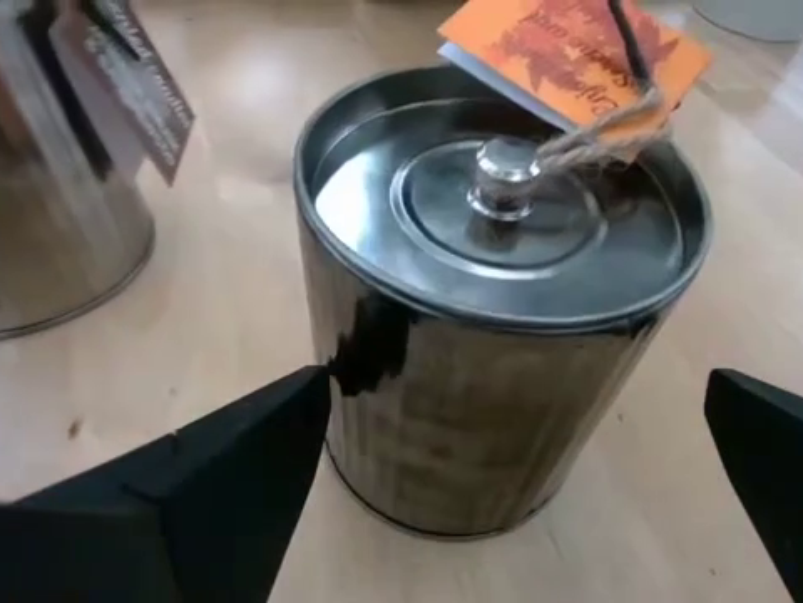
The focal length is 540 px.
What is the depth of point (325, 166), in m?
0.096
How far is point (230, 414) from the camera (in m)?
0.080
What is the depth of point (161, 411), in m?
0.153
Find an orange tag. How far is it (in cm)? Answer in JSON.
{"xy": [537, 47], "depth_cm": 11.1}
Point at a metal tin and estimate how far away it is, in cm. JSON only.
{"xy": [494, 283], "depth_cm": 8.2}
